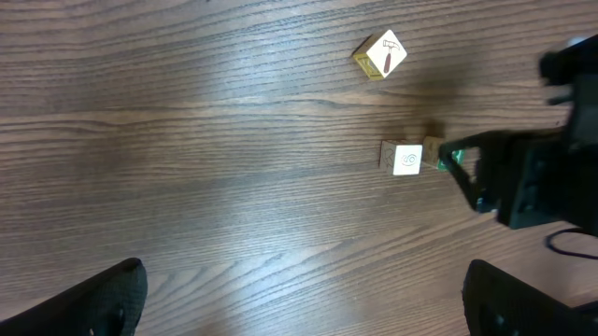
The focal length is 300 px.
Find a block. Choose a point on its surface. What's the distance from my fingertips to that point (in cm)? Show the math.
Where the fingertips would meet: pixel (297, 275), depth ≈ 9.5 cm
Block: pixel (380, 54), depth ≈ 26.5 cm
Ahead = object depth − fingertip depth = 26.5 − 9.5 = 17.0 cm
Right of the fingertips ≈ 7.2 cm
Down from the fingertips ≈ -13.4 cm
Distance = √(ahead² + right² + down²) = √(17.0² + 7.2² + (-13.4)²) = 22.8 cm
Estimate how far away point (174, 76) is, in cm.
25.4
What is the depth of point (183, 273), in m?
0.30
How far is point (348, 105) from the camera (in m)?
0.30
